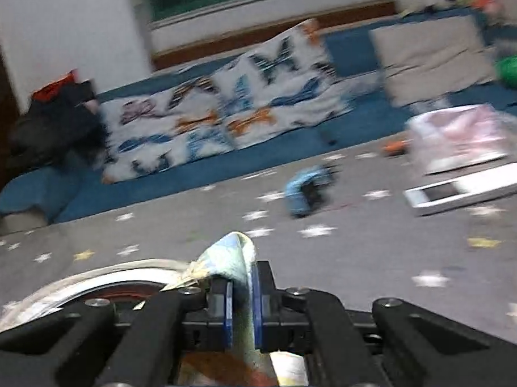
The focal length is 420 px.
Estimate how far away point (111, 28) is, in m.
2.053
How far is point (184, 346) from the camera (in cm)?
8.9
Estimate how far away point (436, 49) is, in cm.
187.3
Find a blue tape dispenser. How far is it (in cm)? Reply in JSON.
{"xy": [306, 188], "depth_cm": 50.3}
